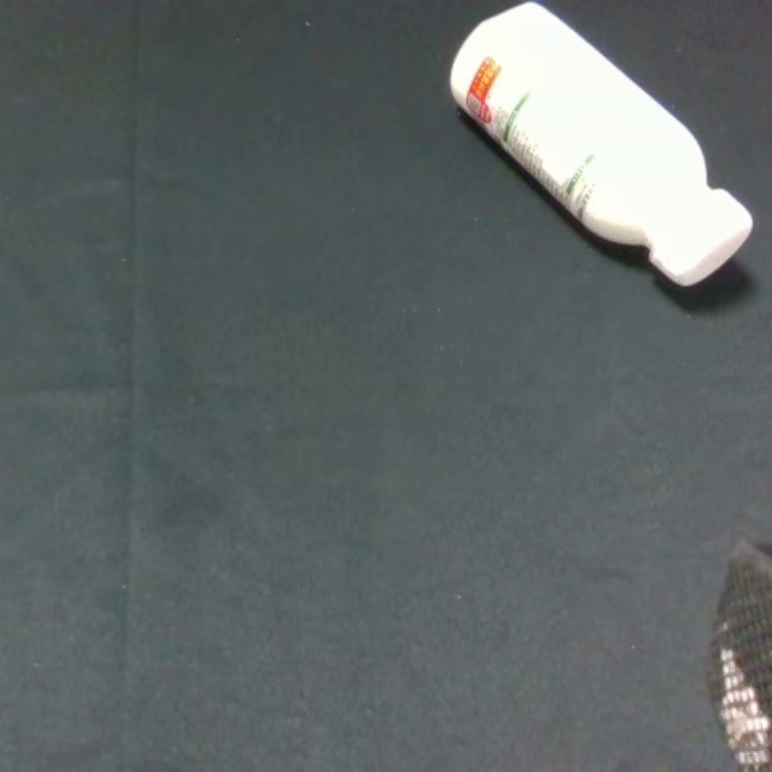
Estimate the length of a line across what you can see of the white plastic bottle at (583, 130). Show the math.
Real span ≈ 15.3 cm
Edge pixels: (474, 32), (727, 258)
Span in pixels = √((727 − 474)² + (258 − 32)²) = 339 px
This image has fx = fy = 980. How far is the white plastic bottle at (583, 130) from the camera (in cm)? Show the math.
Distance = focal length × real span ÷ span in pixels = 980 × 15.3 ÷ 339 = 44.2 cm
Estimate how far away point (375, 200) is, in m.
0.465
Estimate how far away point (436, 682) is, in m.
0.349
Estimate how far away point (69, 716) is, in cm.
33.9
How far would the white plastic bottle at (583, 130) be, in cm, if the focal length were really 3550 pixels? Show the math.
Distance = focal length × real span ÷ span in pixels = 3550 × 15.3 ÷ 339 = 160.2 cm
